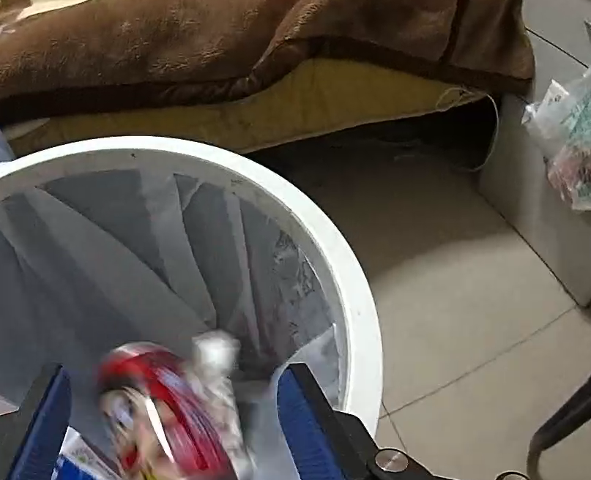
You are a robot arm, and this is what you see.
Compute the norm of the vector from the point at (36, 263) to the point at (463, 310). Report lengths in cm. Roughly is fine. About 71 centimetres
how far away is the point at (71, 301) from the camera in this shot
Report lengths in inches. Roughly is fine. About 10 inches
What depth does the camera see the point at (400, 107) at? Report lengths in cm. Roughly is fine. About 73 centimetres
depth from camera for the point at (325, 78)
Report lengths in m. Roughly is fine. About 0.63 metres
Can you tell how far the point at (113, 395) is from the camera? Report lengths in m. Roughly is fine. About 0.21 metres
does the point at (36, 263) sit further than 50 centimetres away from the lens No
